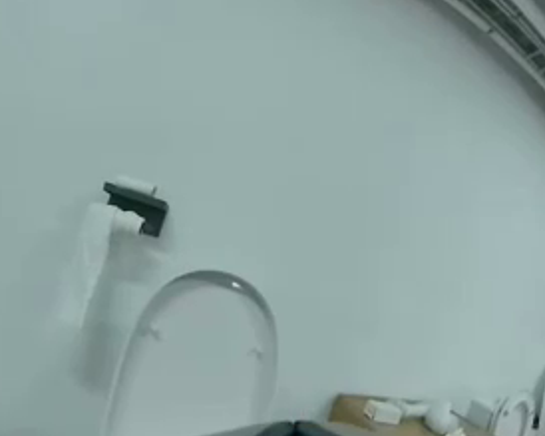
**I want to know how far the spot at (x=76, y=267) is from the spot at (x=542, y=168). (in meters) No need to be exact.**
2.27m.

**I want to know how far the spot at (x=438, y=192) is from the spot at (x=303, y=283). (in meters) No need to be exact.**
0.70m.

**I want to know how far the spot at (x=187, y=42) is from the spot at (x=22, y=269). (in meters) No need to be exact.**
0.85m.

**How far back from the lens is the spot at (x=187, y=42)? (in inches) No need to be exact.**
37in.

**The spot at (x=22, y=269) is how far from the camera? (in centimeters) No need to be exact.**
73cm.

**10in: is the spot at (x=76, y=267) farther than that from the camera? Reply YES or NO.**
YES.

